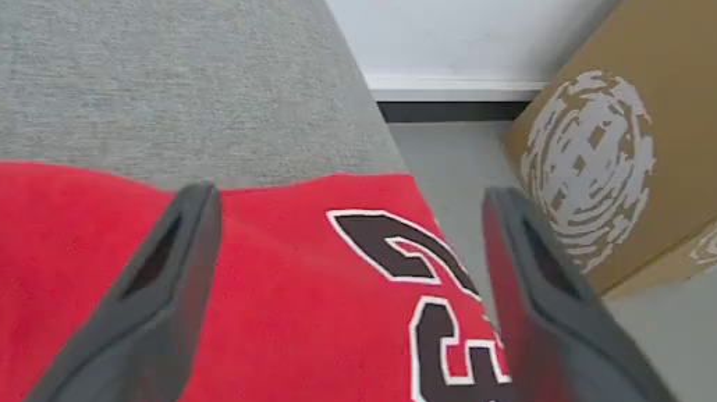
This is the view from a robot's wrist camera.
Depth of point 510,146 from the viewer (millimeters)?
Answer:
It's roughly 799 mm from the lens.
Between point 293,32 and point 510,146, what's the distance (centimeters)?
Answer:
Around 50.0 cm.
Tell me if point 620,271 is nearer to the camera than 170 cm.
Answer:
yes
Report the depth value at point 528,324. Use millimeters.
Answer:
Maybe 87 mm.
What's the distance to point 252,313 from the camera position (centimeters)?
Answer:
20.3 cm from the camera.
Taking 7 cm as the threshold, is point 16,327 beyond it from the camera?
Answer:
yes
